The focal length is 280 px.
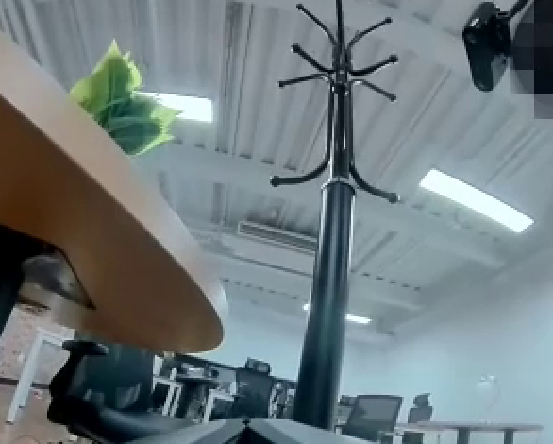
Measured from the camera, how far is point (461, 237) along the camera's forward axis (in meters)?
3.205

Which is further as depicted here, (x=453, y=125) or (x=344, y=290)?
(x=453, y=125)

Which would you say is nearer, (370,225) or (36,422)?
(36,422)

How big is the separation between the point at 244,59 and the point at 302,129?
2.705 ft

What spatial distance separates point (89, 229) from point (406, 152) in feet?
9.763

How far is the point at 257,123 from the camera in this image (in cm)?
275.7

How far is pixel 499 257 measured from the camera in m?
3.212

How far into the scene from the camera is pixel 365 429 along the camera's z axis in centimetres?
209.0

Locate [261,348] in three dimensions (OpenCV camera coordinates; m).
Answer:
(-0.244, 2.297, 4.833)

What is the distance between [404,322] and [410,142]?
349.4 centimetres

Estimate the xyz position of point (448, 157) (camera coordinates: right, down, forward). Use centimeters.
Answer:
(166.5, -66.6, 264.6)

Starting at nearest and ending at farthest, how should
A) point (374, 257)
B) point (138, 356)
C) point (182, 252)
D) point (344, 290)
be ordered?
point (182, 252)
point (344, 290)
point (138, 356)
point (374, 257)

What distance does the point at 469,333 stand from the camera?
3.321 m

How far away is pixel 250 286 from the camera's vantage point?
539.6 cm

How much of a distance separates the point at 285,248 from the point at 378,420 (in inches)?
90.55

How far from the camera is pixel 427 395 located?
317.0cm

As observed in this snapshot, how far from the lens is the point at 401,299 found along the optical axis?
451.4 cm

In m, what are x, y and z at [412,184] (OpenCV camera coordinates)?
(1.451, -0.433, 3.001)

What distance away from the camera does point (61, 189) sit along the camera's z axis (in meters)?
0.132

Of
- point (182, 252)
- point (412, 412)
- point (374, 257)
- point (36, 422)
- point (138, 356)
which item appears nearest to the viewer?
point (182, 252)

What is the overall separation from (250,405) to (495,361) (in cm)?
296.2

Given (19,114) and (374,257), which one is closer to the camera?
(19,114)

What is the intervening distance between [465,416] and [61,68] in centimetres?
600.5
